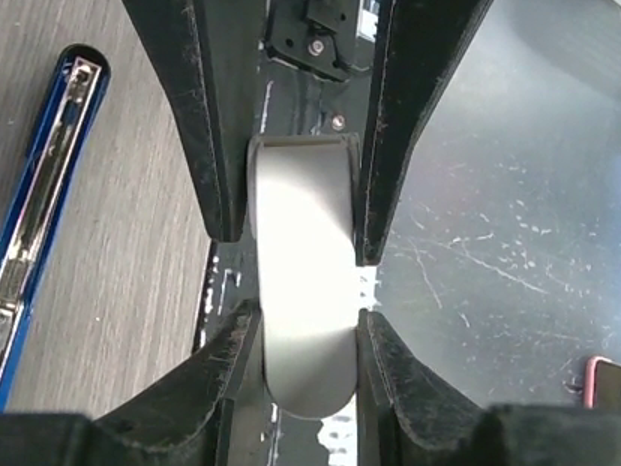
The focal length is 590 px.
What distance separates the surface at 218,57 from the camera? 11.1 centimetres.
Which is closer: the surface at 267,114, the surface at 477,11? The surface at 477,11.
Is the surface at 435,189 less than 20 centimetres away from where the picture was taken? Nope.
How much distance separates the camera from the surface at 297,9? 42.2 centimetres.
Quick sanity check: the surface at 69,99 more than 20 centimetres out from the camera? Yep.
From where this photo was taken, how far away is the surface at 14,318? 27.9 centimetres.
